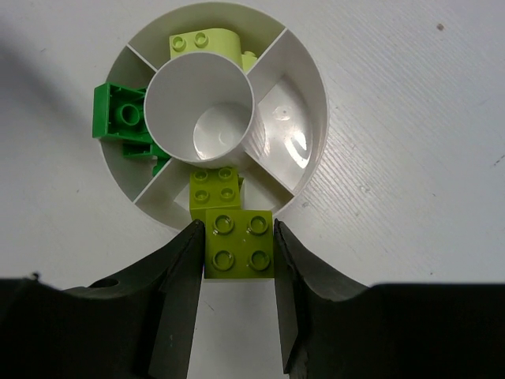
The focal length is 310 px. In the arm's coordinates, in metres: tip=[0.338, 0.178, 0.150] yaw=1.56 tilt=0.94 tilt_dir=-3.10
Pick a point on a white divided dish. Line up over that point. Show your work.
White divided dish: pixel (215, 114)
Spot straight below the gripper: (239, 228)
Gap right in the picture ≈ -0.034 m
Gap up in the picture ≈ 0.090 m
Picture right, in the arm's axes = (cos(yaw), sin(yaw)) = (cos(1.56), sin(1.56)) = (0.011, 1.000)
Picture up, in the arm's axes = (-sin(yaw), cos(yaw)) = (-1.000, 0.011)
Move = gap right × picture right + gap up × picture up = -0.034 × (0.011, 1.000) + 0.090 × (-1.000, 0.011) = (-0.090, -0.033) m
Target = tip + move = (0.338, 0.178) + (-0.090, -0.033) = (0.248, 0.145) m
Length of the move = √((-0.090)² + (-0.033)²) = 0.096 m
Lined up before moving (within 0.02 m)? 0.096 ≥ 0.02, so no
